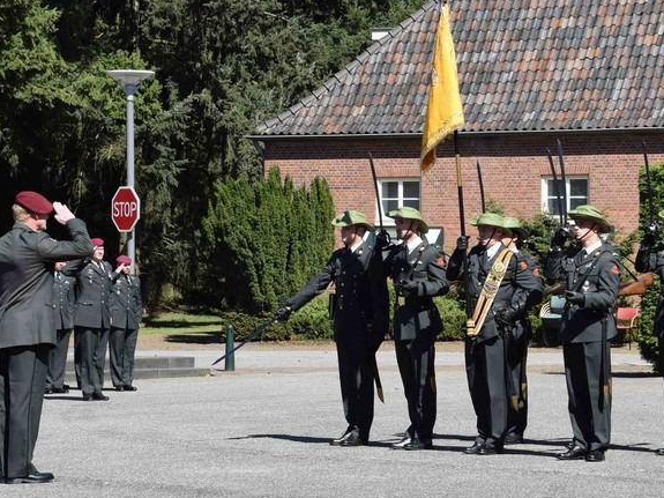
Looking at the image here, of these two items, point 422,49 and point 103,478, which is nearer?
point 103,478

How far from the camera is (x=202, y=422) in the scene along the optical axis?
1545 centimetres

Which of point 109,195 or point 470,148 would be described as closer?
point 470,148

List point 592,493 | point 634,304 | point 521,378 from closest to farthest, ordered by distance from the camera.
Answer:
1. point 592,493
2. point 521,378
3. point 634,304

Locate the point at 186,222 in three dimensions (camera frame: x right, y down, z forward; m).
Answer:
(-3.78, -0.69, 42.24)

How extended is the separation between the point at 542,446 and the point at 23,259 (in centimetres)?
468

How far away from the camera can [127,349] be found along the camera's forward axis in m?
20.4

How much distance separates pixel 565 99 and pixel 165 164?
449 inches

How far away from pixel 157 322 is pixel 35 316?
1221 inches

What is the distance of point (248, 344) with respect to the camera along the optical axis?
29.2 meters

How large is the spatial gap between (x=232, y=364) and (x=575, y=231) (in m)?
12.0

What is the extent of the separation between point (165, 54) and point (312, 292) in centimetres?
2827

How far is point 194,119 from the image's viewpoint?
135 ft

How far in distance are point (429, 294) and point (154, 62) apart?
29.8m

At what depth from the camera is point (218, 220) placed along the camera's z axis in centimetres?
3130

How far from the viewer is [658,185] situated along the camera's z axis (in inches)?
849

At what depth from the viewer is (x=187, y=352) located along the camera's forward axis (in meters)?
28.9

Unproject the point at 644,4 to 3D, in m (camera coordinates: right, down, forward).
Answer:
(6.48, -5.07, 33.44)

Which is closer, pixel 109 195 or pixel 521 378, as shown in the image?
pixel 521 378

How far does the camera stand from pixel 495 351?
1271 centimetres

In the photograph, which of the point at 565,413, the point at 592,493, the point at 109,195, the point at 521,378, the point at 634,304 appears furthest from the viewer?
the point at 109,195

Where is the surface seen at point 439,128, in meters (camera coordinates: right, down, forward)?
(0.92, -1.03, 13.83)

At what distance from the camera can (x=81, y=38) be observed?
39.0 m
